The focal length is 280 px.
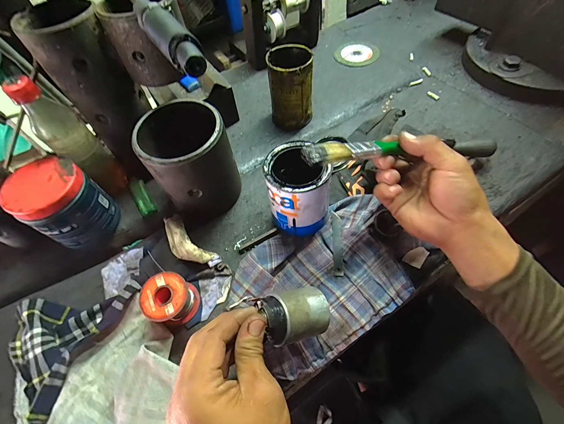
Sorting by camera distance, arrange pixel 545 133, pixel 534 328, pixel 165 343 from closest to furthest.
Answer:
pixel 534 328 < pixel 165 343 < pixel 545 133

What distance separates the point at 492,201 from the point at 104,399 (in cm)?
55.7

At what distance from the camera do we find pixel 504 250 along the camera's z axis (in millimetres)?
269

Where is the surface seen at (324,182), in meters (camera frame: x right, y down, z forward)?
(0.048, -0.033, 0.315)

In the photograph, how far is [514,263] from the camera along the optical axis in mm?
265

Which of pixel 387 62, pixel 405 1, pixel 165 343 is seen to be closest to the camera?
pixel 165 343

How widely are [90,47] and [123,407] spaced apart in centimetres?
39.8

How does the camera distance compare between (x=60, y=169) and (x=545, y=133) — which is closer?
(x=60, y=169)

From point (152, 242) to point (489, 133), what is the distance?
0.560 meters

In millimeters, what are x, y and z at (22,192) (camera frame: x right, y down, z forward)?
(-319, -24, 339)

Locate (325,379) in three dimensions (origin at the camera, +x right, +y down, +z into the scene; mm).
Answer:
(158, 608, 1004)

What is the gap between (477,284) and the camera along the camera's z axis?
285 millimetres

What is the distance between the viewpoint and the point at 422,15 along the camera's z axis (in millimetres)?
716

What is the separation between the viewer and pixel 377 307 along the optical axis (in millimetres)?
334

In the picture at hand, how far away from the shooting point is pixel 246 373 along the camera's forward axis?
0.711 feet

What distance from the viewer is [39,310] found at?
0.351 metres

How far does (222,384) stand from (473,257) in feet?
0.862

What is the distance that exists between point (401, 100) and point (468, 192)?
1.117 ft

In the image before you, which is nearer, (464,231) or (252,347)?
(252,347)

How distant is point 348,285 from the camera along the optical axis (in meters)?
0.349

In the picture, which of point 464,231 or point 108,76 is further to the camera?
point 108,76

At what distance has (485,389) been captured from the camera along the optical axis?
44.3cm

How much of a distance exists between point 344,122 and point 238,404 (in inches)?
18.56
